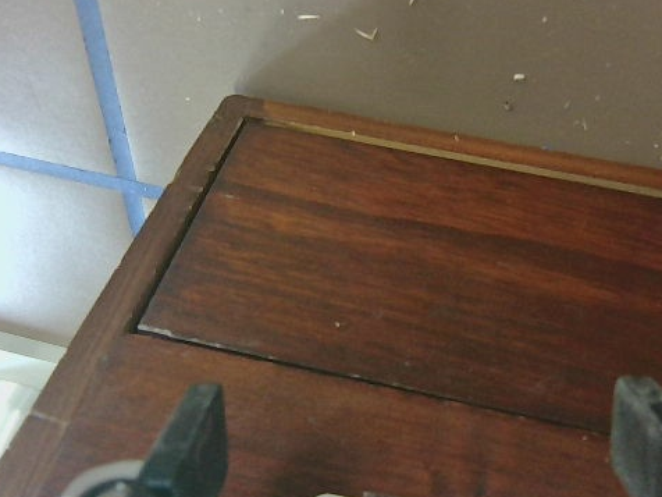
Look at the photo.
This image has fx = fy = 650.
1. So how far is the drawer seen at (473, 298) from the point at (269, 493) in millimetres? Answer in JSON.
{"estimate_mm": 83}
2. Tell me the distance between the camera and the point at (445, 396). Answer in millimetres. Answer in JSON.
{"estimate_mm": 180}
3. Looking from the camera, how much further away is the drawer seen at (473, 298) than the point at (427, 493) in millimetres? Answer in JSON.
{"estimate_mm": 31}
